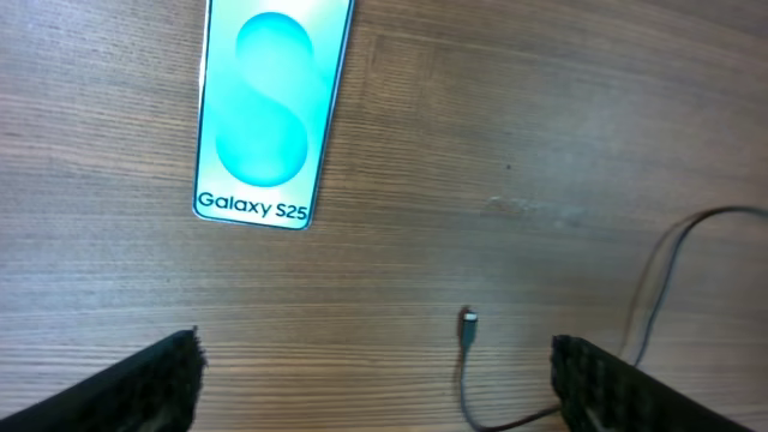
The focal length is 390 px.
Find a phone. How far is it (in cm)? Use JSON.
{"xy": [276, 40], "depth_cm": 20.5}
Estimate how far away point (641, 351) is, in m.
0.40
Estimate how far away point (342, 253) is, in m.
0.27
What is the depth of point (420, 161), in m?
0.26
